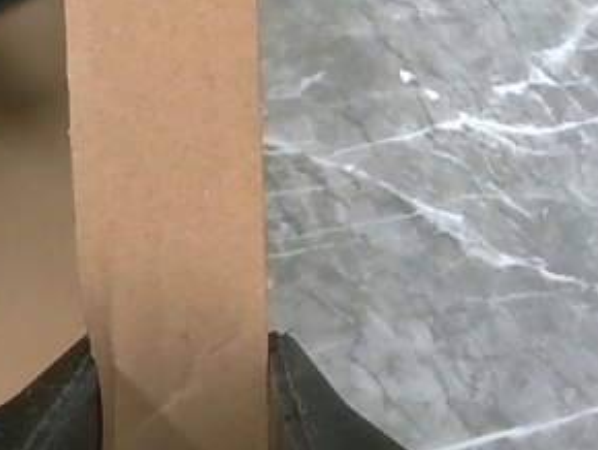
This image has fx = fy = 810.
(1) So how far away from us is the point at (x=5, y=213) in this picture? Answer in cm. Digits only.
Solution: 24
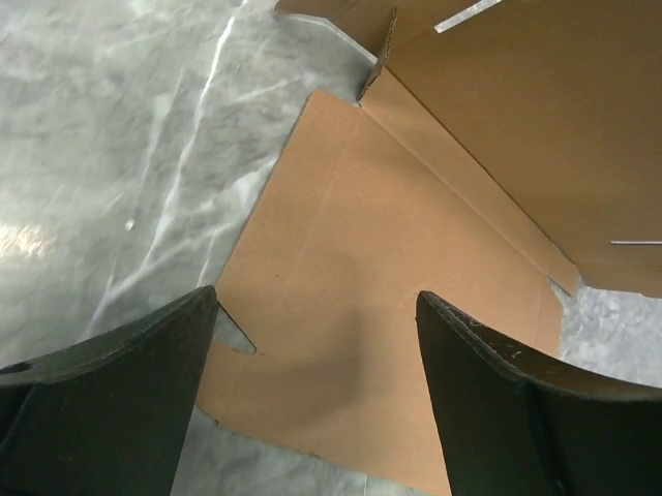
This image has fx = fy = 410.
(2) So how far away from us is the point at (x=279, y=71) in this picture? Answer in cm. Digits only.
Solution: 18
